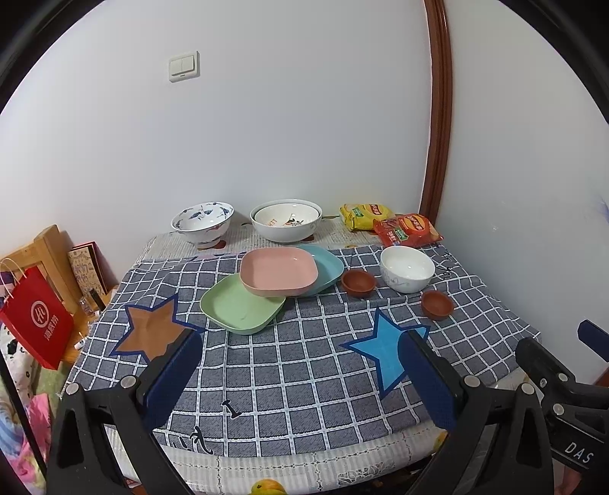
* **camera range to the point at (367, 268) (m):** 0.530
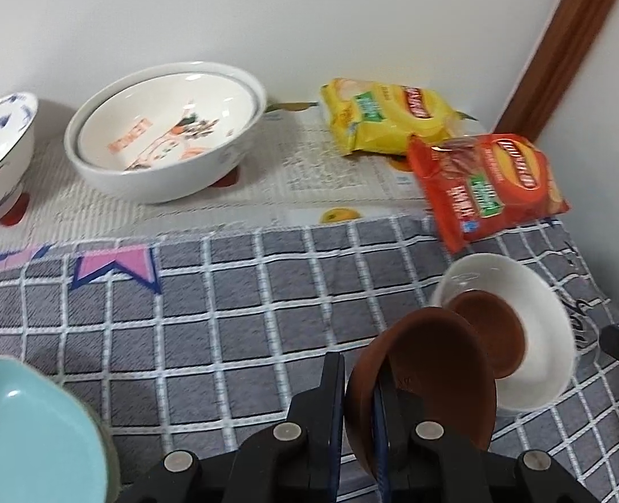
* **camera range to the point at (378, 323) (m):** 0.260
